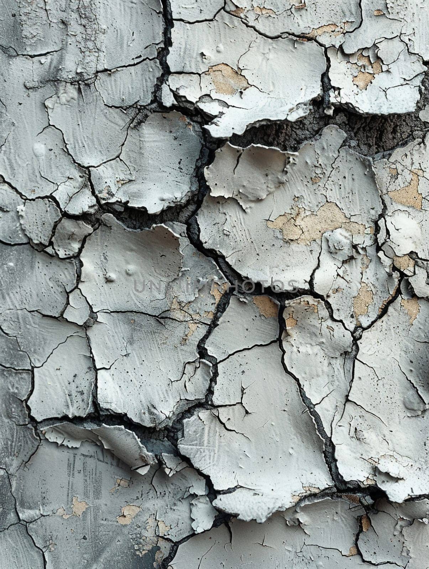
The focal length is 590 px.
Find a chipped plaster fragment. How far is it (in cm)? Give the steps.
Location: (286, 206)
Endpoints: (200, 232), (375, 181)
Size in pixels = √((375 - 200)² + (232 - 181)²) = 182 px
True size ≈ 9.0 cm
Depth = focal length × true size / size in pixels = 590 × 9.0 / 182 = 29.2 cm
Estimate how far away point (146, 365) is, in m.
0.297
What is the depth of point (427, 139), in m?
0.298
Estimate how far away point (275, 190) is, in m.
0.293
